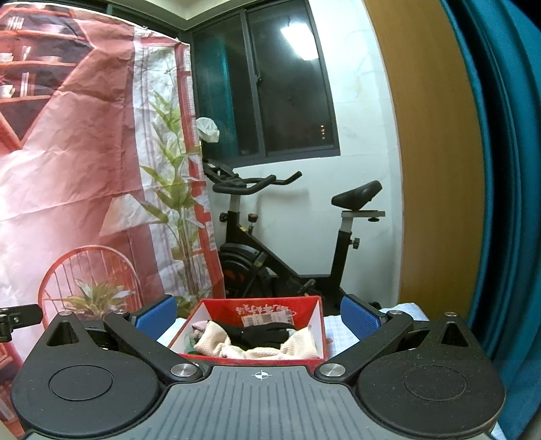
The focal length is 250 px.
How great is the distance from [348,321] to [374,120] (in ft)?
4.39

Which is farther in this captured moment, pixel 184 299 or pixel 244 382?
pixel 184 299

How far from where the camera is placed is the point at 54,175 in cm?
54.1

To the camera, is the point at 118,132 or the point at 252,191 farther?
the point at 252,191

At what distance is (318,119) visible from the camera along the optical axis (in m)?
1.38

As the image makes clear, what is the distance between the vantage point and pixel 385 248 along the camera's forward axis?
129.8 cm

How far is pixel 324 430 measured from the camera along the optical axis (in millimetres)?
38

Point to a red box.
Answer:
(316, 322)

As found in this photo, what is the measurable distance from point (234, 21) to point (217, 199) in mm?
1437

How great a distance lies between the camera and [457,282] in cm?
64.0

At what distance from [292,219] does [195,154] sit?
0.67m

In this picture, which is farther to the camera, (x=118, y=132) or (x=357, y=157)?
(x=357, y=157)

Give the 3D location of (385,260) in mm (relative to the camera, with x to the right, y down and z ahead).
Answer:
(725, 134, 1309)

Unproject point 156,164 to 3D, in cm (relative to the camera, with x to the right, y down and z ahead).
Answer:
(-40.7, -28.6, 91.7)

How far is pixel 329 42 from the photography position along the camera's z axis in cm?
110.6

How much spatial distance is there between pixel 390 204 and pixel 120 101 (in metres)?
1.35

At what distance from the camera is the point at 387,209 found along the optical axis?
48.76 inches

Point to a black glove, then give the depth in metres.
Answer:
(264, 333), 0.505 metres

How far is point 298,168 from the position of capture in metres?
1.40
